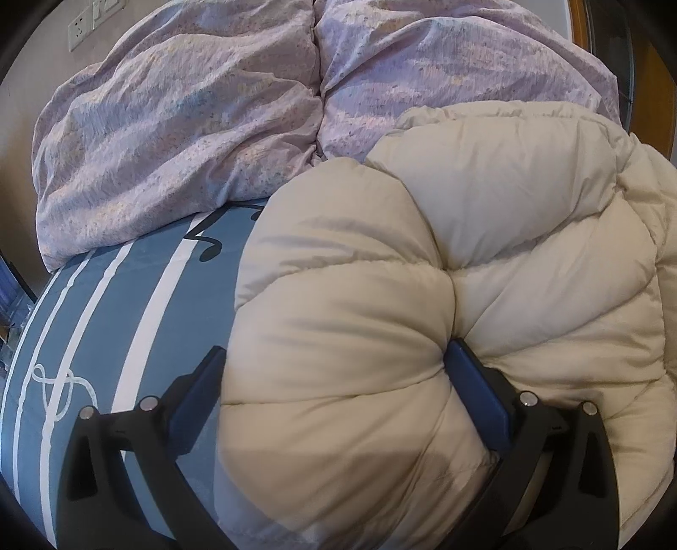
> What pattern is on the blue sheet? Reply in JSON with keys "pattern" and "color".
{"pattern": "stripes", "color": "white"}
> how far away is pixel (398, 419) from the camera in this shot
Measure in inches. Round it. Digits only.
3
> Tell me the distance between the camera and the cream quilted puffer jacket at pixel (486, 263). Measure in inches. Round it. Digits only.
4
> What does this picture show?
A gripper is positioned over a puffy cream quilted item lying on a bed, with crumpled pale purple bedding behind it.
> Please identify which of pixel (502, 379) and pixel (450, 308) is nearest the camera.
pixel (502, 379)
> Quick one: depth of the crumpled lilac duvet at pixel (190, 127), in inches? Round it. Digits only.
9
